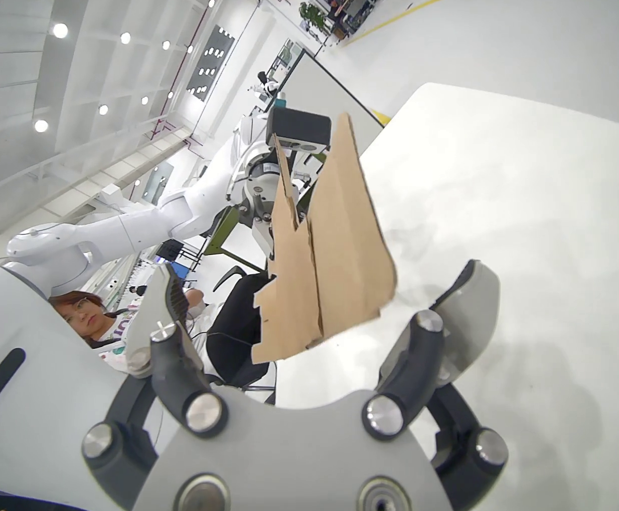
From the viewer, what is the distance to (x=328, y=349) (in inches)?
15.79

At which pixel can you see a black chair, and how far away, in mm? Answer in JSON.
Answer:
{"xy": [236, 313], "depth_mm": 842}

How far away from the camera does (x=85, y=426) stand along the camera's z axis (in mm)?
340

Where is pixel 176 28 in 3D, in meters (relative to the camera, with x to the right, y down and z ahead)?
(-2.838, -4.809, 4.489)

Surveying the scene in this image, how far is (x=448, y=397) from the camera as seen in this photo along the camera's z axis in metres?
0.079

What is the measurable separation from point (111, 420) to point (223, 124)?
6.574m

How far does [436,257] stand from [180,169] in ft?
21.329

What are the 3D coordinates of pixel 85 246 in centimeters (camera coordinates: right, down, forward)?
(-45.3, -1.7, 45.3)

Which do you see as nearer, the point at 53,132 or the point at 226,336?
the point at 226,336

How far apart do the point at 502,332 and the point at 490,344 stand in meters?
0.015

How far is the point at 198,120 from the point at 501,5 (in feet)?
20.446

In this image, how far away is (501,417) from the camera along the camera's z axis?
182 mm

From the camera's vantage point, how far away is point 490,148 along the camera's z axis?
0.289 meters

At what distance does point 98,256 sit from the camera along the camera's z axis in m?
0.472

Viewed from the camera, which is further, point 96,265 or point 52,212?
point 52,212

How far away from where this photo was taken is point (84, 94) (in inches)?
145.18

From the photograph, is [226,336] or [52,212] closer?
[226,336]

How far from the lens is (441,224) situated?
12.32 inches
